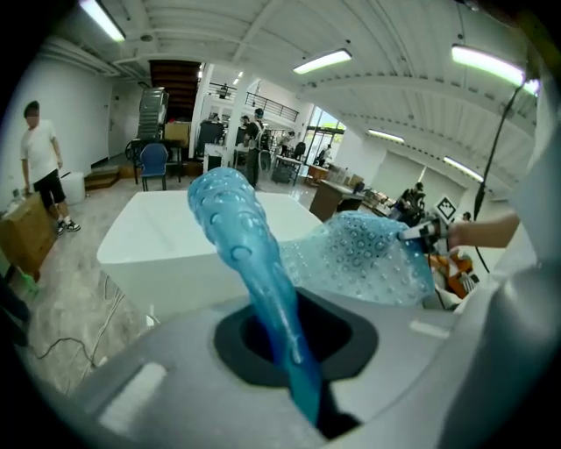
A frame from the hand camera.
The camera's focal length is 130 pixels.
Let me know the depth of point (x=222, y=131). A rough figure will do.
2.8m
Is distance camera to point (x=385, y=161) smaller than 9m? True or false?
true
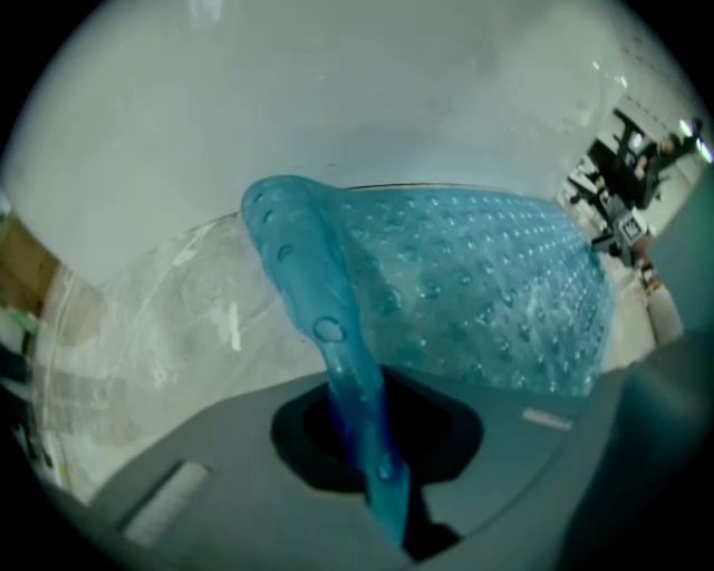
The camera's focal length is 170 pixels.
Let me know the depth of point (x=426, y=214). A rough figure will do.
0.2m
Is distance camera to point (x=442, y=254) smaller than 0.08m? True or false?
false
